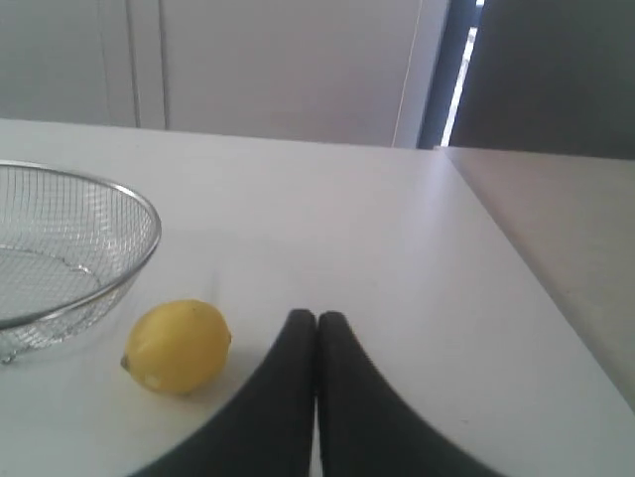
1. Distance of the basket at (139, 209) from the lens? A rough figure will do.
395 millimetres
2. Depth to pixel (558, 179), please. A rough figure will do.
688 millimetres
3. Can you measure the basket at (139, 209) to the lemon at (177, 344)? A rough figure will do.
146 millimetres
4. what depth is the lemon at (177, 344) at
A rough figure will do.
289 millimetres
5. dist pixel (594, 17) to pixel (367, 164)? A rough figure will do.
494 millimetres
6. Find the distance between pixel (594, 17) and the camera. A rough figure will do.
827 millimetres
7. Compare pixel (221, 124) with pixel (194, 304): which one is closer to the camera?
Pixel (194, 304)
